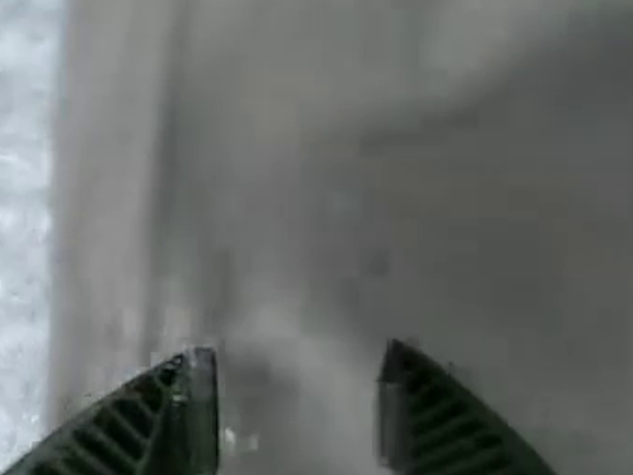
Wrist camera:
Prompt: Would you say the point at x=624, y=86 sits under 30 cm away from the camera? (yes/no)
Response: Yes

Prompt: how far away is the point at x=520, y=77 from the camera in this shot
A rough figure will do.
Response: The point at x=520, y=77 sits about 14 cm away.

Prompt: What distance separates the point at x=36, y=108 from the camera? A rough figure will do.
Response: I'd say 13 cm.

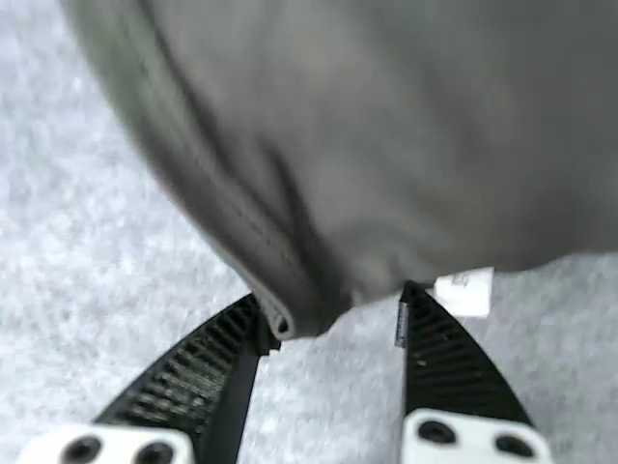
Prompt: Would you say the point at x=149, y=182 sits under 8.4 cm away from the camera? (yes/no)
Response: No

Prompt: how far away is the point at x=305, y=152 from the camera in this shot
A rough figure will do.
Response: The point at x=305, y=152 sits about 12 cm away.

Prompt: What distance separates the point at x=189, y=243 from the camera? A rough figure will do.
Response: I'd say 14 cm.

